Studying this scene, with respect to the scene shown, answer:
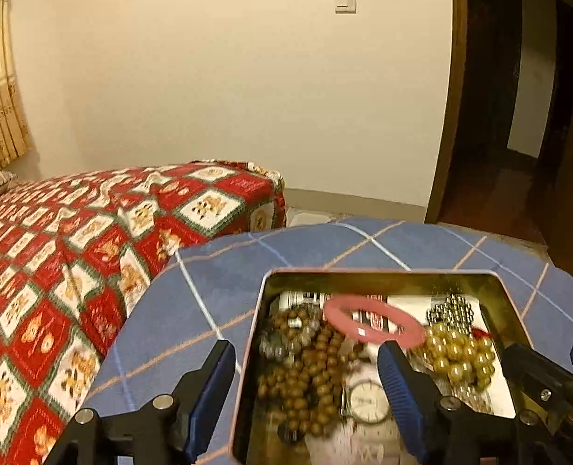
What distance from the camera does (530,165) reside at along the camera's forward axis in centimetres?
220.1

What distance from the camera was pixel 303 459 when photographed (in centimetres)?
13.8

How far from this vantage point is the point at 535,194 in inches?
69.13

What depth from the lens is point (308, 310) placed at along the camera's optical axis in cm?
19.6

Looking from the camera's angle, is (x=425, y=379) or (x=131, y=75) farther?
(x=131, y=75)

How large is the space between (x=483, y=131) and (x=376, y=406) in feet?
9.918

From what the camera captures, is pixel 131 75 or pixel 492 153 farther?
pixel 492 153

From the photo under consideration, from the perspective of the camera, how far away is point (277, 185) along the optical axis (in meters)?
0.538

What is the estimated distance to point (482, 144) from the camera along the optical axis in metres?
2.308

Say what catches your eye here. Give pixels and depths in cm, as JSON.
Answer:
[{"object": "tin", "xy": [495, 295], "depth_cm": 19.2}]

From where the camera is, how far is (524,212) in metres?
1.497

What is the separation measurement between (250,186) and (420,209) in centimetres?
113.7

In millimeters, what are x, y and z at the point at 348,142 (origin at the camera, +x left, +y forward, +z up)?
(-280, 1260, 420)

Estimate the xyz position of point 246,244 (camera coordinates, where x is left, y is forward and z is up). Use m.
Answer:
(0.043, 0.313, -0.013)

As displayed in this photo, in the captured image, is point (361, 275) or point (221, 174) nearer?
point (361, 275)

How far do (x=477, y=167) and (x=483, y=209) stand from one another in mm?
859

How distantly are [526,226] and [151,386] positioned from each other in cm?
200.2

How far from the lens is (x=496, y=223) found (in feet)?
4.477
